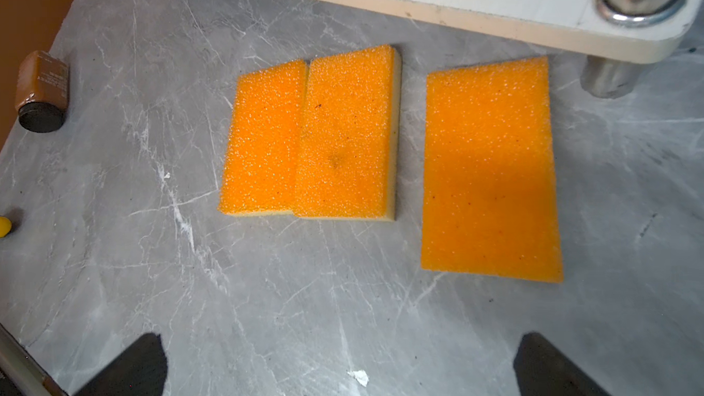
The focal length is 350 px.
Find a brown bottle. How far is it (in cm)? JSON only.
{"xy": [41, 88], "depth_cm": 45.3}
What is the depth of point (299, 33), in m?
0.323
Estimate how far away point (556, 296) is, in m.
0.179
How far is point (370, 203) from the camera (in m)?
0.219
